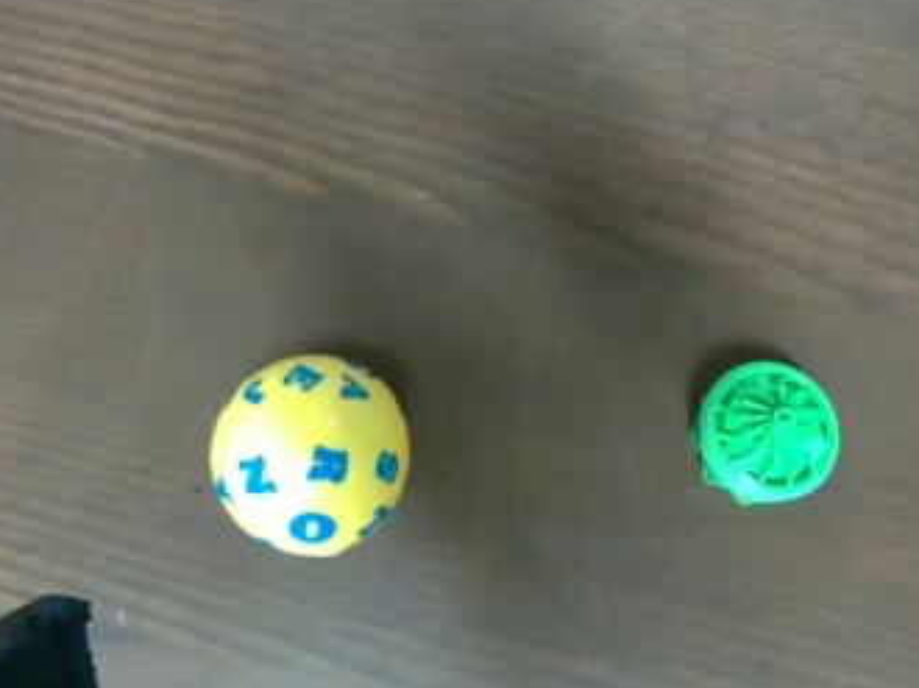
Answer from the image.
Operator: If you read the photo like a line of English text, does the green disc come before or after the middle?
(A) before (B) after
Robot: B
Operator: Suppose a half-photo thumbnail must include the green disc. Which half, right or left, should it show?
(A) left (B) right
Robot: B
